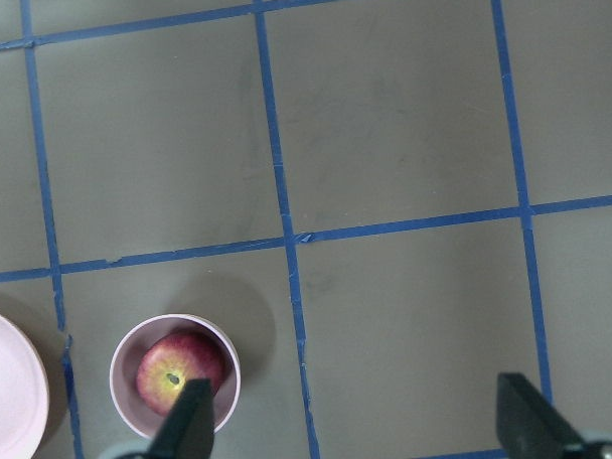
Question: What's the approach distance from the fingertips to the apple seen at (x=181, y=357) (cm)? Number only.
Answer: 24.3

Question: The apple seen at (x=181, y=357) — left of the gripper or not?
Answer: Yes

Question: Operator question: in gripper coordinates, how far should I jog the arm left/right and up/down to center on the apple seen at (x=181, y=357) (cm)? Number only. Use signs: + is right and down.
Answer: -13.4, 9.1

